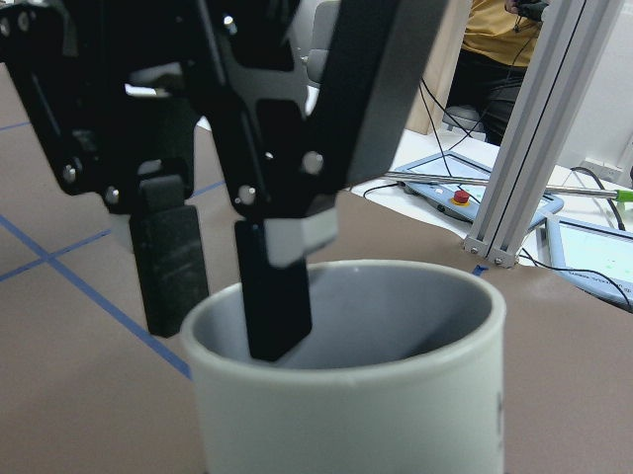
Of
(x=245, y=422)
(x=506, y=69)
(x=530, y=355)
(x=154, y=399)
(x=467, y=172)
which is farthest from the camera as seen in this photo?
(x=506, y=69)

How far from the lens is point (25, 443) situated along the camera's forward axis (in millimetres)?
350

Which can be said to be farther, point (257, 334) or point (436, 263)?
point (436, 263)

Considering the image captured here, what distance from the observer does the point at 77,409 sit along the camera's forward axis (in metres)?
0.38

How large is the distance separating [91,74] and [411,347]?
0.14 m

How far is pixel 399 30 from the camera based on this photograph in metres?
0.11

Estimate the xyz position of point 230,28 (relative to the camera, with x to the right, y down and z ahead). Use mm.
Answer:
(-23, -56, 123)

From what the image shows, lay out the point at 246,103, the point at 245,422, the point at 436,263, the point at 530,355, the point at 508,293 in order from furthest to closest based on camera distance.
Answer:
the point at 436,263 → the point at 508,293 → the point at 530,355 → the point at 246,103 → the point at 245,422

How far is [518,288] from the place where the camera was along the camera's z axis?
1.857 ft

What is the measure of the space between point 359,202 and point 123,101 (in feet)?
1.89

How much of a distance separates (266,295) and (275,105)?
2.30 inches

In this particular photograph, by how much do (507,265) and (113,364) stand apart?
47.4cm

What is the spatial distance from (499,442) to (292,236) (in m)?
0.08

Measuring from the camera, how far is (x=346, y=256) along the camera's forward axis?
59.3cm

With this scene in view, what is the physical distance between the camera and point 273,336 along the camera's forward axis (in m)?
0.15

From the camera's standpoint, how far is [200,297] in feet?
0.55

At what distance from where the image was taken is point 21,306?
0.47 meters

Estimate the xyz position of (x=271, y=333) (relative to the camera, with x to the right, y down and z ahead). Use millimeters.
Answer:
(-15, 32, 149)

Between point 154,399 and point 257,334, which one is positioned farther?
point 154,399

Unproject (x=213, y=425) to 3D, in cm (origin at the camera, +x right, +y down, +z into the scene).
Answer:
(-2.6, 4.7, 11.3)

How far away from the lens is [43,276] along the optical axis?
19.91 inches

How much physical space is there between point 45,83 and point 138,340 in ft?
1.11
